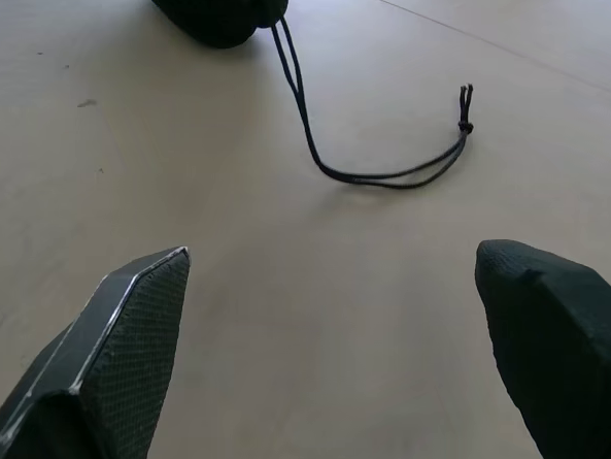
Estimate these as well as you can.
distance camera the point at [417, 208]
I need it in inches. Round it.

About 7 in.

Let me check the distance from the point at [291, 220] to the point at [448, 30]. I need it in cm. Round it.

About 22 cm.

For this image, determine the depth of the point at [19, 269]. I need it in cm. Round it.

About 13 cm.

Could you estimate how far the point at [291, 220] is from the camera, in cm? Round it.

About 16 cm.

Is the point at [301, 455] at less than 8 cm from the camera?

No.

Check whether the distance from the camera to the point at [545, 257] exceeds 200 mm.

No.

